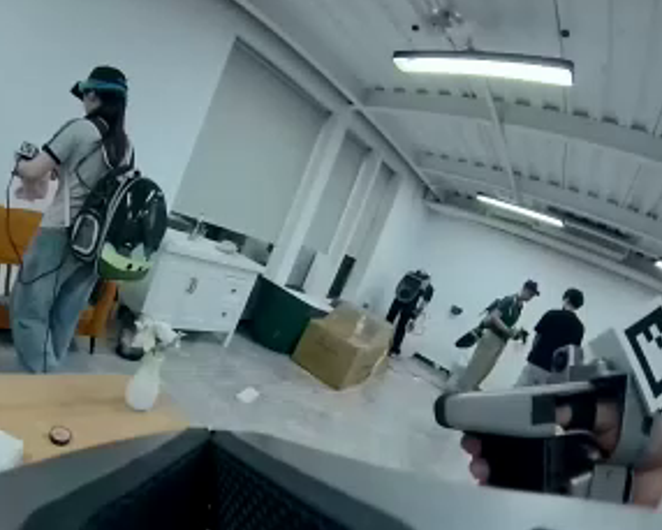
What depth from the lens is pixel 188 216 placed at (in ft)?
9.380

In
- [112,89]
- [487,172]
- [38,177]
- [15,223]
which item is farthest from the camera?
[487,172]

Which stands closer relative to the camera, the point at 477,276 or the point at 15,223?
the point at 15,223

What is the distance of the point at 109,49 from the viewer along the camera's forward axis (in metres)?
1.770

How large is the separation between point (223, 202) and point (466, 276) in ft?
14.812

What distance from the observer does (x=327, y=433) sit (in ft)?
7.868

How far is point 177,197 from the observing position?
8.806 ft

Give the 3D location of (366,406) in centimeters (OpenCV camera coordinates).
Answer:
(37.4, 128.9, 322.8)

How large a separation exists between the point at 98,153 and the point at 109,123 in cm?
14.3

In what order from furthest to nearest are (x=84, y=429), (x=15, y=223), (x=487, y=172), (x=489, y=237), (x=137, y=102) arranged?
1. (x=489, y=237)
2. (x=487, y=172)
3. (x=137, y=102)
4. (x=15, y=223)
5. (x=84, y=429)

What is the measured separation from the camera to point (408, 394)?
4.140 m

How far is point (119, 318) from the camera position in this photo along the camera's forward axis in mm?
2304

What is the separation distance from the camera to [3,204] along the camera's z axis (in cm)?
149.0

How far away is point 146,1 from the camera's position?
1.847m

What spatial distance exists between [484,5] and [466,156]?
2934 mm

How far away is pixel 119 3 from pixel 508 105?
313.5 centimetres

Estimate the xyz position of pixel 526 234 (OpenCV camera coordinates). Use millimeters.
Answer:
(3044, -448, 5521)

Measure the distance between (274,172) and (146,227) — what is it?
2514 millimetres

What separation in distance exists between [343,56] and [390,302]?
434.4 cm

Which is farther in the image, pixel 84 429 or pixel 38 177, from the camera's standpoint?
pixel 38 177

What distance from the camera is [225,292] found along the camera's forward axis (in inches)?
106.80

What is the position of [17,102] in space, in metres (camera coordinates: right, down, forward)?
(-1.776, -1.021, 1.401)
